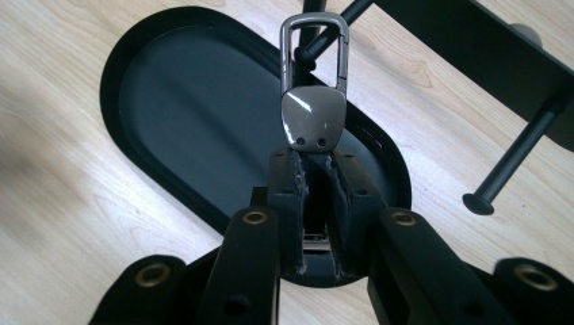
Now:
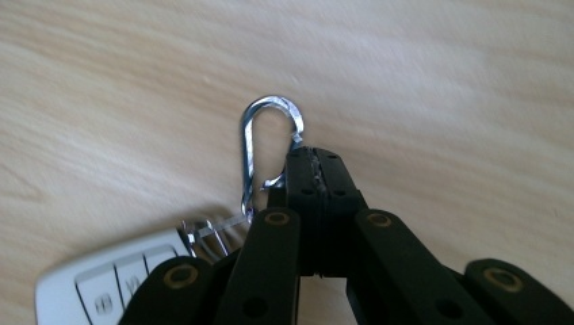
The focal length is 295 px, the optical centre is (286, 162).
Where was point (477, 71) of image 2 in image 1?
out of view
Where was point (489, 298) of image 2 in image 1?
on the gripper
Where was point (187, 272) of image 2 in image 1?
on the gripper
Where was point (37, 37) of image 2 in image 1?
[320, 313]
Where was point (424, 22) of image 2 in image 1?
out of view
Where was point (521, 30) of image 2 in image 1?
out of view
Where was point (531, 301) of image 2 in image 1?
on the gripper
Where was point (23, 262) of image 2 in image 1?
out of view
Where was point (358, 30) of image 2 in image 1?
out of view
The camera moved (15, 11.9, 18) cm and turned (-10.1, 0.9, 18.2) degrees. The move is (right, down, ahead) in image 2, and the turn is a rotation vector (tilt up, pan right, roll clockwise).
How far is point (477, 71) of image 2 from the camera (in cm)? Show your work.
Same point in image 1: out of view, so can't triangulate
Depth by eye ≈ 10.9 cm
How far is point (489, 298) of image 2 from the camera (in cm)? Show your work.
Same point in image 1: it moves with the camera, so can't triangulate
Depth by eye ≈ 5.4 cm
